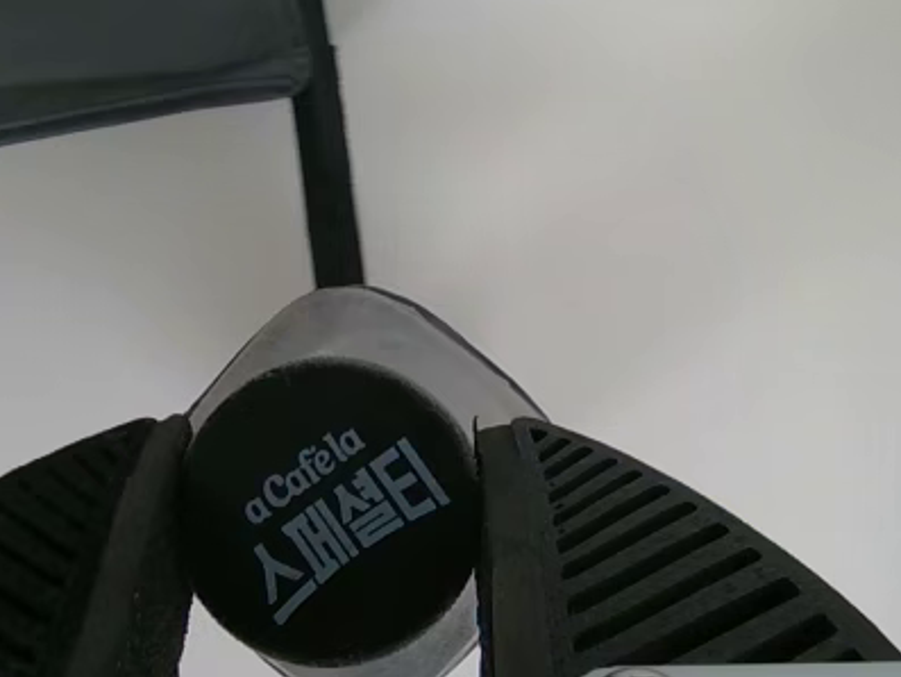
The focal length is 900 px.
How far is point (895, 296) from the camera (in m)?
0.324
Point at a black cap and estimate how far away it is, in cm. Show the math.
Pixel: (332, 494)
Edges: (331, 360), (331, 664)
Size in the image = 664 - 360 = 304 px
True size ≈ 3.7 cm
Distance from the camera = focal length * true size / size in the image = 900 * 3.7 / 304 = 11.0 cm
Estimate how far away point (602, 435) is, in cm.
31.7
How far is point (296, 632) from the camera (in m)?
0.109
